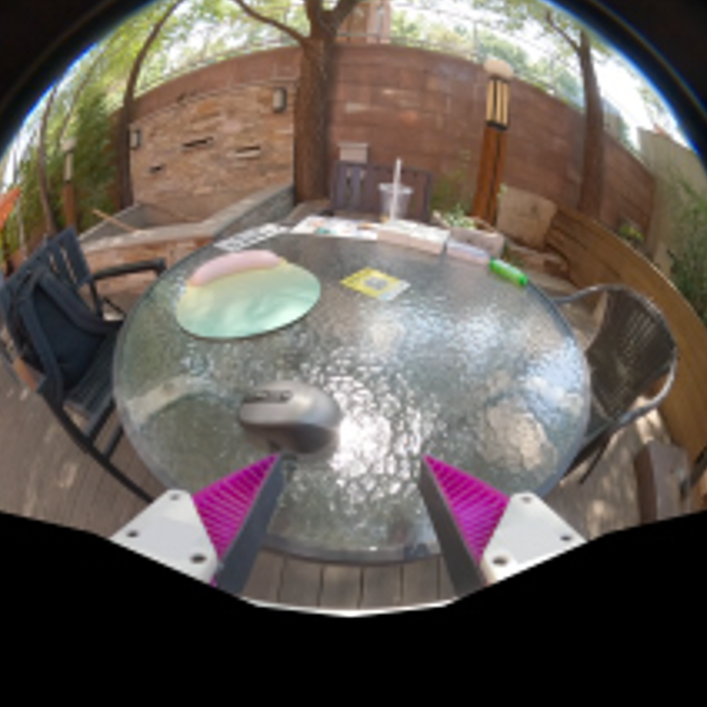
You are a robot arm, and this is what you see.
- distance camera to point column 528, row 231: 299.7 cm.
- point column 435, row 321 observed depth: 39.7 cm.
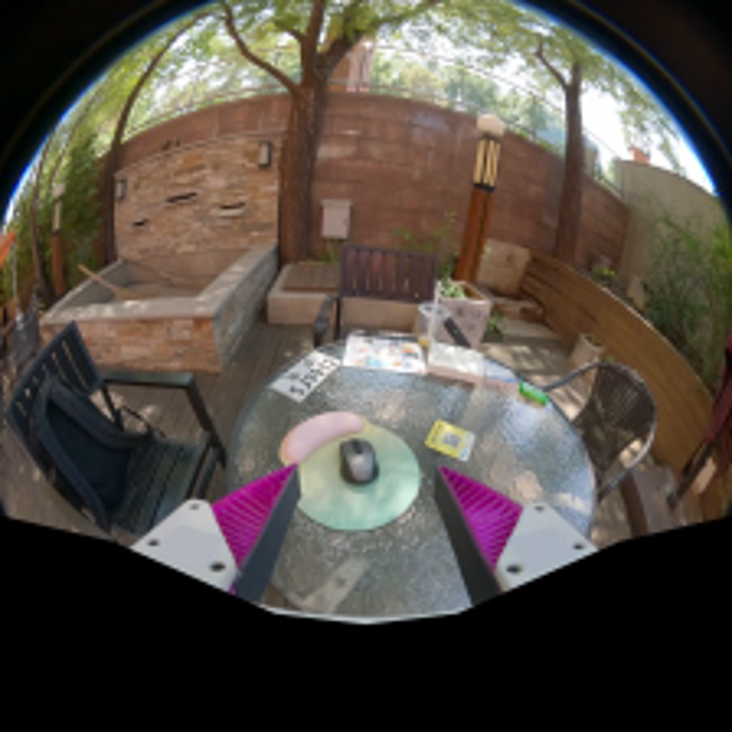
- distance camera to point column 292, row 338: 220.2 cm.
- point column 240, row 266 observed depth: 223.5 cm.
